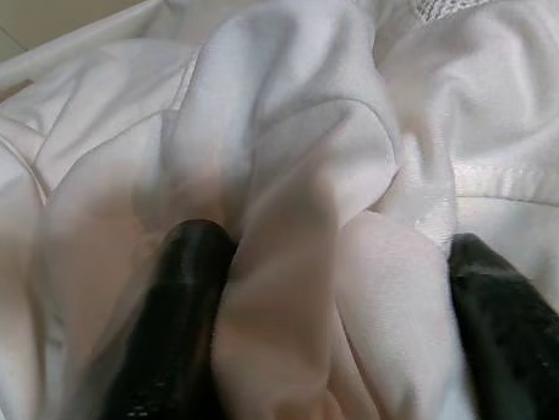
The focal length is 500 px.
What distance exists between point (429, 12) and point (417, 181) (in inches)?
3.57

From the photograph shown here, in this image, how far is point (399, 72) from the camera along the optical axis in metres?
0.108

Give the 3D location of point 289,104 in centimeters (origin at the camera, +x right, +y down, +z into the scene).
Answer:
(0.2, -2.1, 10.0)

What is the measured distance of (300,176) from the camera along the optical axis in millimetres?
85

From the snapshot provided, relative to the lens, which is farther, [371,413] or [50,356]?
[50,356]

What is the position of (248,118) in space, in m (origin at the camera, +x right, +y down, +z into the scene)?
(-0.007, -0.020, 0.107)

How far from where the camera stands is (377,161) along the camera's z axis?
86 mm

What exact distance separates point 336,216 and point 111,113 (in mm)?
104

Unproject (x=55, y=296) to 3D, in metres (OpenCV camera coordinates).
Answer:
(-0.048, 0.019, 0.105)

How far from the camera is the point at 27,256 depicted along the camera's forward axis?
0.117m

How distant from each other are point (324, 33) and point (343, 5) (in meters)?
0.011

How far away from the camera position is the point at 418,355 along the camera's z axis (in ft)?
0.231

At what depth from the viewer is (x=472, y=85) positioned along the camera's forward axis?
10.5 cm

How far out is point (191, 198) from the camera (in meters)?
0.109

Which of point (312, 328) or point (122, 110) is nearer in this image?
point (312, 328)

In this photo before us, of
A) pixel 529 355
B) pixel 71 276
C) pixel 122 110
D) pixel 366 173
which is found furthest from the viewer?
pixel 122 110

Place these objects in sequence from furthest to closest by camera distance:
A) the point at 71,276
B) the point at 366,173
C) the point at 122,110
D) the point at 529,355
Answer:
the point at 122,110 > the point at 71,276 > the point at 366,173 > the point at 529,355

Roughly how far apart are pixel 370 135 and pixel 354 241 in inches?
0.85

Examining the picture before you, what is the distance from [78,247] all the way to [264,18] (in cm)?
6.6

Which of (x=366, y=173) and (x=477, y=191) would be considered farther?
(x=477, y=191)

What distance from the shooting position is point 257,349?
0.067 meters

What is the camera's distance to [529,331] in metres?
0.066

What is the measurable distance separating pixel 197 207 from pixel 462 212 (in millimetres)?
57
